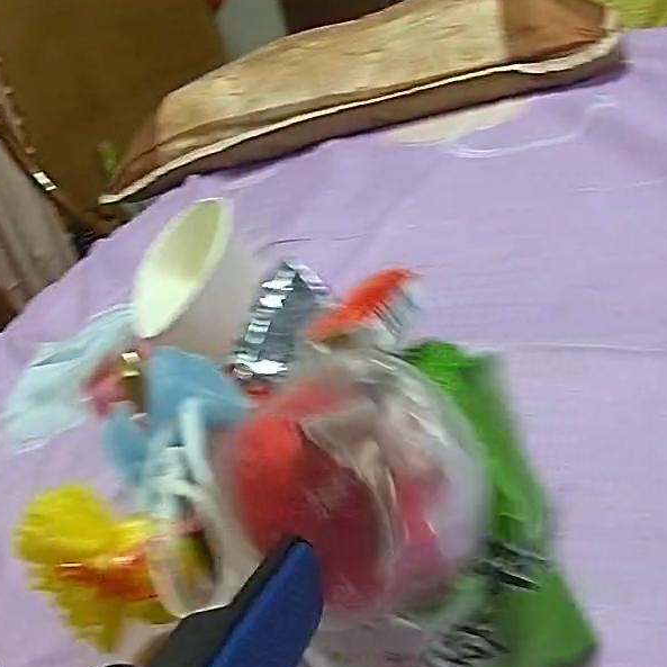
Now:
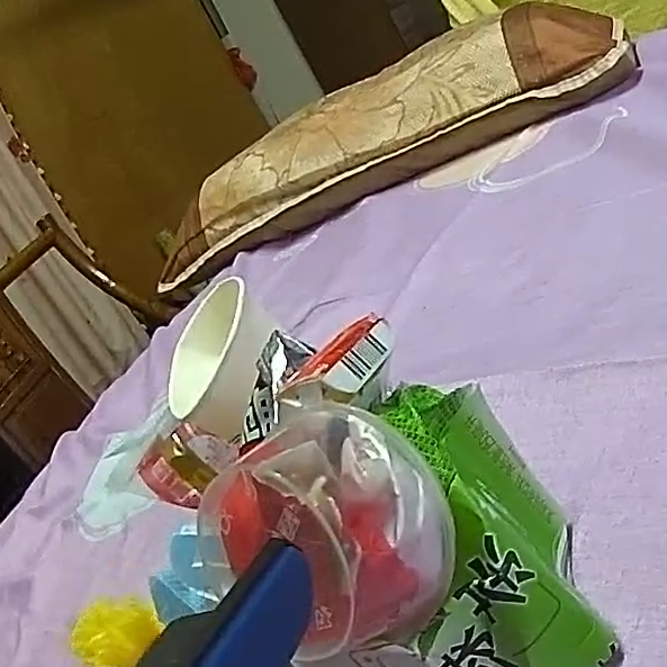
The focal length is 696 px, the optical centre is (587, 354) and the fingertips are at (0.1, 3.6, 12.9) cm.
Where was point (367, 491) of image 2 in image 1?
[418, 463]
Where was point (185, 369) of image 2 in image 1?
[152, 288]
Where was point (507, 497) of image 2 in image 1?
[513, 473]
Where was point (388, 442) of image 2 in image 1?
[437, 410]
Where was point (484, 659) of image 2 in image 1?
[477, 638]
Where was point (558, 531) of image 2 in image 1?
[547, 509]
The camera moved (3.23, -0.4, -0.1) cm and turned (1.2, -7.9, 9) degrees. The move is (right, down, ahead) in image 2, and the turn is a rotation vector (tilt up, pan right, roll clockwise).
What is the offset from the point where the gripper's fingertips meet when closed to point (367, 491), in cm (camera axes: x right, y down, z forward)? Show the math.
Same point in image 1: (418, 463)
Lens distortion: small
Without the rotation = (418, 463) rotated by (-1.2, 7.9, -9) degrees = (536, 493)
Shift in x = 536 - 367 = 169 px
Pixels from centre = 536 - 587 = -51 px
Depth = (focal length * move right - pixels from centre * move ahead) / shift = (696 * 3.23 - (-51) * (-0.1)) / 169 = (2248.08 - 5.1) / 169 = 2242.98 / 169 = 13.3 cm
Right of the camera: about -4.4 cm
Down from the camera: about 2.8 cm
From the fingertips = (right, down, depth) - fingertips = (-4.4, 2.8, 13.3) - (0.1, 3.6, 12.9) = (-4.5, -0.8, 0.4) cm
Would closing now pinch that exact spot? maybe
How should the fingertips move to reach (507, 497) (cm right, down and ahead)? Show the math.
Same point in image 1: (513, 473)
Lens distortion: small
Without the rotation = (513, 473) rotated by (-1.2, 7.9, -9) degrees = (629, 490)
Shift in x = 629 - 507 = 122 px
Pixels from centre = 629 - 587 = 42 px
Depth = (focal length * move right - pixels from centre * move ahead) / shift = (696 * 3.23 - 42 * (-0.1)) / 122 = (2248.08 - (-4.2)) / 122 = 2252.28 / 122 = 18.5 cm
Right of the camera = (x - centre x) * depth / focal length = (507 - 587) * 18.5 / 696 = -2.1 cm
Down from the camera = (y - centre y) * depth / focal length = (497 - 354) * 18.5 / 696 = 3.8 cm
From the fingertips = (right, down, depth) - fingertips = (-2.1, 3.8, 18.5) - (0.1, 3.6, 12.9) = (-2.2, 0.2, 5.6) cm
Would closing now pinch that exact spot? no
